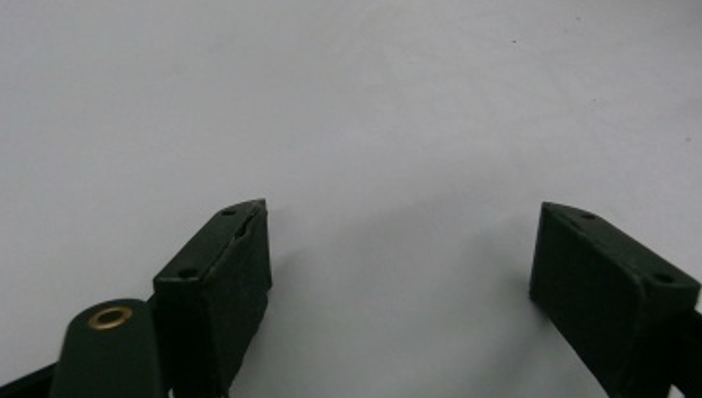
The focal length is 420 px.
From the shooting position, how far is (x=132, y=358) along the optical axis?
5.8 centimetres

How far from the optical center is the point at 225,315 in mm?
77

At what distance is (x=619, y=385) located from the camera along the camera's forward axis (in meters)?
0.08

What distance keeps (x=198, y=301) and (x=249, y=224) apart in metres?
0.03

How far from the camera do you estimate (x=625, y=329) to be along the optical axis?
78mm

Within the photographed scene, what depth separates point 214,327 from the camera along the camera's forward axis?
0.234ft

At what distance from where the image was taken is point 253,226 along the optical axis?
9.6 centimetres

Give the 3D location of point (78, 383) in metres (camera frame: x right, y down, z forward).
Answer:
(-0.034, 0.023, 0.053)

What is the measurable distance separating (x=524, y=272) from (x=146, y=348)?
0.14 metres

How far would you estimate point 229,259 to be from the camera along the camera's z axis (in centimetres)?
8.0

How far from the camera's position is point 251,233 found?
0.307 feet

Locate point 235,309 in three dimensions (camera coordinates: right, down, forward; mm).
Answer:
(-22, 21, 82)

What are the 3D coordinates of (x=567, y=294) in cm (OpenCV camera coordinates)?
(5.4, 2.4, 10.3)

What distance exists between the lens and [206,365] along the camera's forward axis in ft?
0.23
